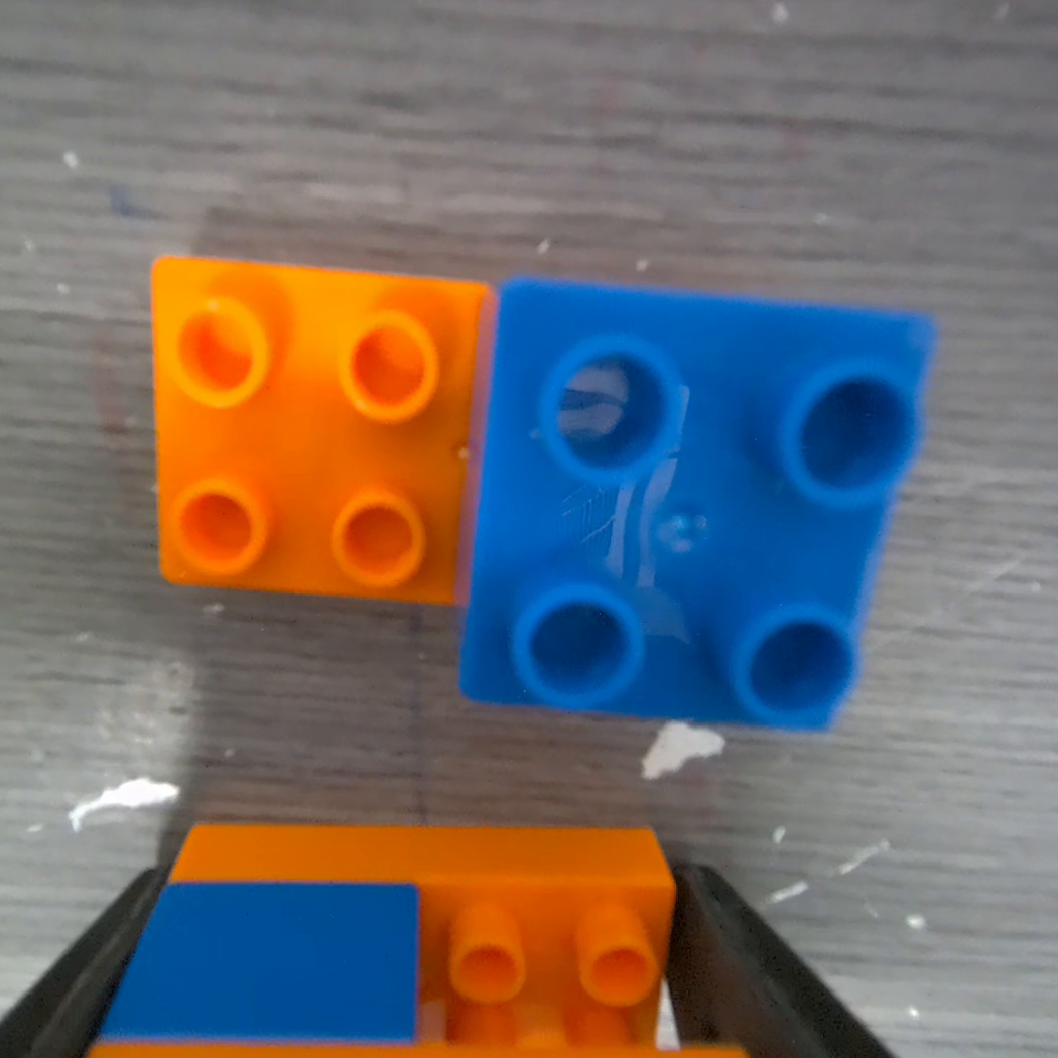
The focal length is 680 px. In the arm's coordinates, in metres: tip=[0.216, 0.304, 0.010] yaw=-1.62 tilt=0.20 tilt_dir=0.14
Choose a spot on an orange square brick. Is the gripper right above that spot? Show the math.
Orange square brick: at (309, 366)
Going straight down, the gripper lands at: (449, 896)
Offset right in the picture ≈ -0.012 m
Offset up in the picture ≈ 0.069 m
Picture right, in the arm's axes = (cos(yaw), sin(yaw)) = (cos(-1.62), sin(-1.62)) = (-0.049, -0.999)
Picture up, in the arm's axes = (-sin(yaw), cos(yaw)) = (0.999, -0.049)
Move = offset right × picture right + offset up × picture up = -0.012 × (-0.049, -0.999) + 0.069 × (0.999, -0.049) = (0.070, 0.009) m
Target = tip + move = (0.216, 0.304) + (0.070, 0.009) = (0.286, 0.313) m
Length of the move = √(0.070² + 0.009²) = 0.071 m
Lined up (within 0.02 m)? 0.071 ≥ 0.02, so no
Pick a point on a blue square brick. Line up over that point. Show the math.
Blue square brick: at (256, 962)
Going straight down, the gripper lands at: (449, 896)
Offset right in the picture ≈ -0.020 m
Offset up in the picture ≈ 0.009 m, ignoring height (the point only appears below the landing spot because of the viewpoint)
Picture right, in the arm's axes = (cos(yaw), sin(yaw)) = (cos(-1.62), sin(-1.62)) = (-0.049, -0.999)
Picture up, in the arm's axes = (-sin(yaw), cos(yaw)) = (0.999, -0.049)
Move = offset right × picture right + offset up × picture up = -0.020 × (-0.049, -0.999) + 0.009 × (0.999, -0.049) = (0.010, 0.020) m
Target = tip + move = (0.216, 0.304) + (0.010, 0.020) = (0.226, 0.324) m
Length of the move = √(0.010² + 0.020²) = 0.022 m
Lined up already (within 0.02 m)? 0.022 ≥ 0.02, so no
